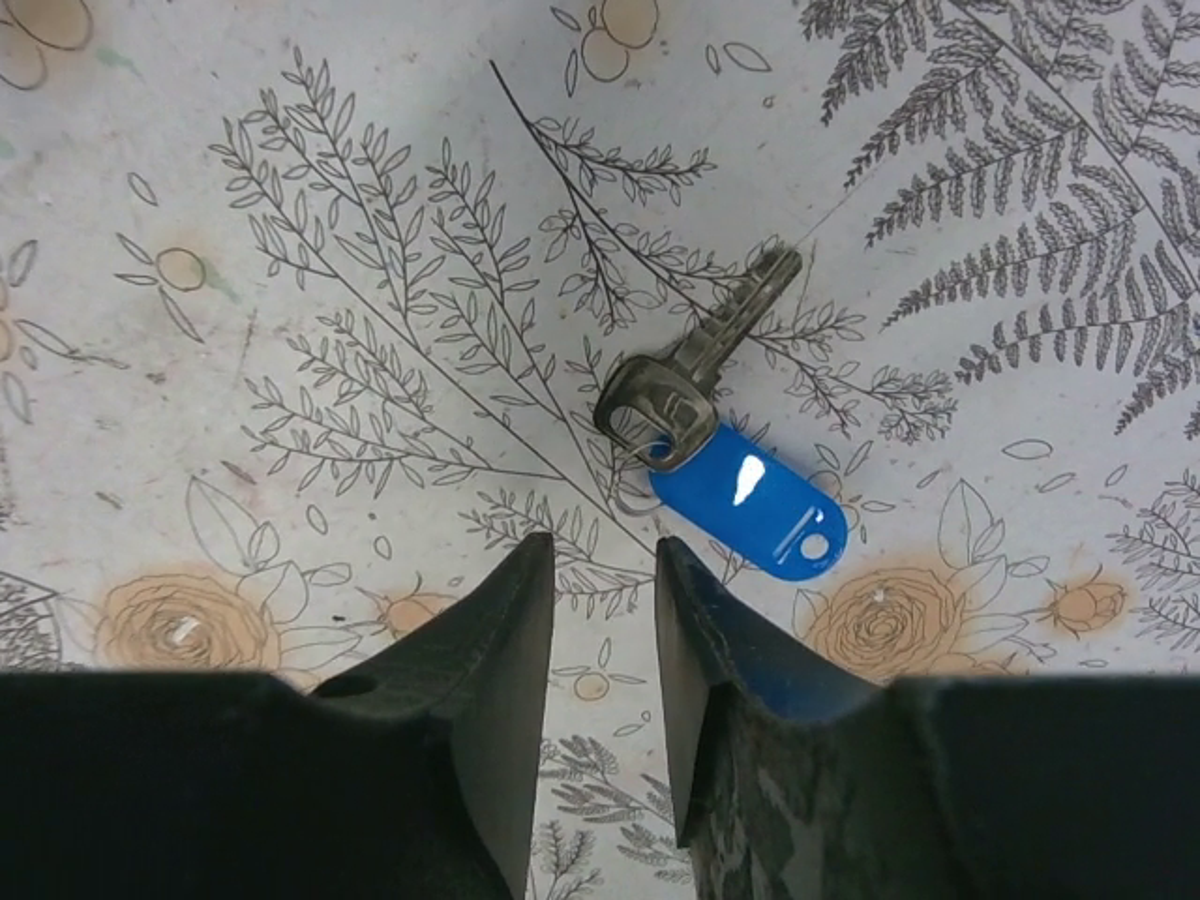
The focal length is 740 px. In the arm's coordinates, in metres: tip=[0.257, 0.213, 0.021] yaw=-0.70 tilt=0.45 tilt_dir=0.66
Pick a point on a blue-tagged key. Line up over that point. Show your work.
Blue-tagged key: at (735, 492)
Spot straight below the gripper: (596, 507)
Gap right in the picture: about 0.031 m
Gap up in the picture: about 0.005 m
Picture right, in the arm's axes = (cos(yaw), sin(yaw)) = (cos(-0.70), sin(-0.70)) = (0.765, -0.644)
Picture up, in the arm's axes = (-sin(yaw), cos(yaw)) = (0.644, 0.765)
Move = gap right * picture right + gap up * picture up = 0.031 * (0.765, -0.644) + 0.005 * (0.644, 0.765) = (0.027, -0.016) m
Target = tip + move = (0.257, 0.213) + (0.027, -0.016) = (0.284, 0.197) m
Distance to move = sqrt(0.027^2 + (-0.016)^2) = 0.031 m
Lined up to begin with (within 0.02 m)? 0.031 >= 0.02, so no
